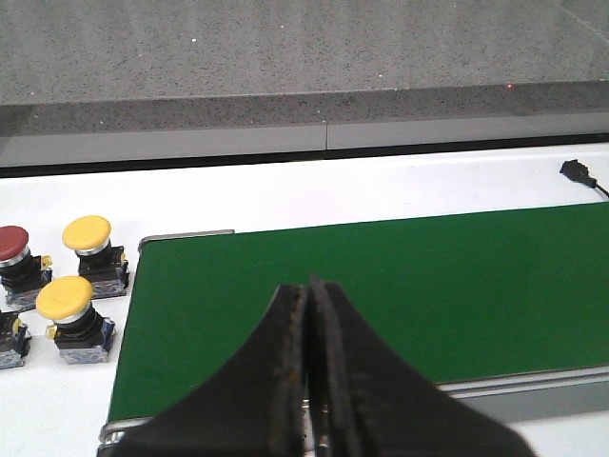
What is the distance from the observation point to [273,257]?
0.378 meters

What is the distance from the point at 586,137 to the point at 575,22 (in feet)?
0.604

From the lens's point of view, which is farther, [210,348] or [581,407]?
[581,407]

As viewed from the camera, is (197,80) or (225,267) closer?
(225,267)

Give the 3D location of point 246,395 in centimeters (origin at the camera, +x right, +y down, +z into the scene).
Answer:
(-0.8, 2.7, 6.6)

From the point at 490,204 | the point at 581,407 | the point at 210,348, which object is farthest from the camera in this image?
the point at 490,204

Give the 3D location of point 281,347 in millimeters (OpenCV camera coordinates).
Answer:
(-4, 25, 83)

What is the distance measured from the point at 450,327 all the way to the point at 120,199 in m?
0.388

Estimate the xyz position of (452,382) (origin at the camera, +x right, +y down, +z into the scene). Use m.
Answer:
(0.094, 0.111, 0.300)

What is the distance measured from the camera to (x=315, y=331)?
0.348 feet

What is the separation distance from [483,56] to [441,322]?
39.5cm

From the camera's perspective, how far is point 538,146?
2.027 ft

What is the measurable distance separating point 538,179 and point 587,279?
22.7 centimetres

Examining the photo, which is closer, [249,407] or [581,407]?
[249,407]

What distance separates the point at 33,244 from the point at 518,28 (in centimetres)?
67.0

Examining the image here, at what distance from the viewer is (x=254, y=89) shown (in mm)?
527

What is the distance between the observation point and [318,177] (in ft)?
1.852

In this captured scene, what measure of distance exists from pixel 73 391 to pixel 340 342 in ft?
1.167

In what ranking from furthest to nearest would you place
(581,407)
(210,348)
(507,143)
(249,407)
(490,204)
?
(507,143), (490,204), (581,407), (210,348), (249,407)

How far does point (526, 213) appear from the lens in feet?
1.356

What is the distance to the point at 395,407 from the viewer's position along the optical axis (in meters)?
0.063

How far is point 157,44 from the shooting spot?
620mm

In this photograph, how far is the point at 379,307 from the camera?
0.341 meters
